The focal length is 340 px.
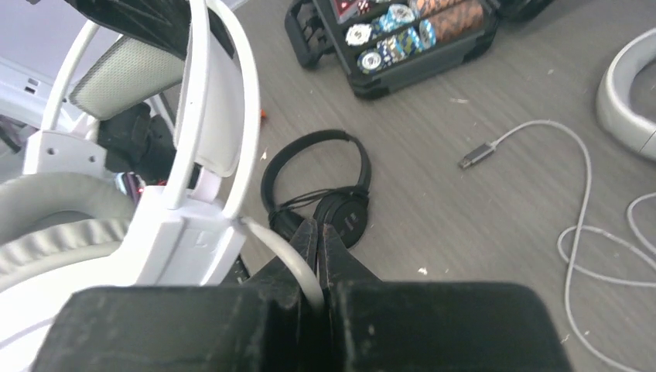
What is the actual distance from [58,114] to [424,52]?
40.7 cm

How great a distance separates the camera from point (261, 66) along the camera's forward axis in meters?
0.576

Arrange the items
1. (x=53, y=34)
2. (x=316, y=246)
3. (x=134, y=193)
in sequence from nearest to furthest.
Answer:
(x=316, y=246)
(x=134, y=193)
(x=53, y=34)

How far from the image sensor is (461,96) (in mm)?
468

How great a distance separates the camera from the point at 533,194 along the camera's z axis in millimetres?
401

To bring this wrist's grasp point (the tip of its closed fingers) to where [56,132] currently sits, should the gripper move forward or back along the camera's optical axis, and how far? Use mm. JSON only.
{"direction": "forward", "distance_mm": 68}

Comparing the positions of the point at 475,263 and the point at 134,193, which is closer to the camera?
the point at 475,263

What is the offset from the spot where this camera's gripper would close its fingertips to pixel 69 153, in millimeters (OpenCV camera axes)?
(-169, -42, 74)

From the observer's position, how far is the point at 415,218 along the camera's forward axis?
0.425m

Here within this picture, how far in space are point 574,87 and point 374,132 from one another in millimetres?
265

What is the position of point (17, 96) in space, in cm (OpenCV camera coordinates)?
(-32.1, -9.8, 34.7)

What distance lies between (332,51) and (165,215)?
0.445 meters

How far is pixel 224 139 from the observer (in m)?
0.136

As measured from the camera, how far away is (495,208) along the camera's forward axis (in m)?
0.406

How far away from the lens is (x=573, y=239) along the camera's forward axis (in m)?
0.374

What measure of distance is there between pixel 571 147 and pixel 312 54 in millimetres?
377

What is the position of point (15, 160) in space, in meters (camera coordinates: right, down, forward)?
(-0.598, -0.058, 0.641)

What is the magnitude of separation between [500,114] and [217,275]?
434 mm

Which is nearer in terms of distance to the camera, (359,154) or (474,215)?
(474,215)

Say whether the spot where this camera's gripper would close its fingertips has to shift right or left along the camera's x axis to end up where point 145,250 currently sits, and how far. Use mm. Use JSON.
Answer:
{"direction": "left", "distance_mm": 59}

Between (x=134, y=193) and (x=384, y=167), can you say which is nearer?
(x=384, y=167)

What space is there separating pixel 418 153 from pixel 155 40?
0.347 metres

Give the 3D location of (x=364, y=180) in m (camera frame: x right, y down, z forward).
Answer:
(0.051, -0.011, 0.419)

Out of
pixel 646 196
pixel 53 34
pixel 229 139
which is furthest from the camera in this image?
pixel 53 34

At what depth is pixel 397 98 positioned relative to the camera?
49.1cm

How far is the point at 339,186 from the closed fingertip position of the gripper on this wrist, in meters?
0.318

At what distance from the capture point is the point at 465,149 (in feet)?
1.445
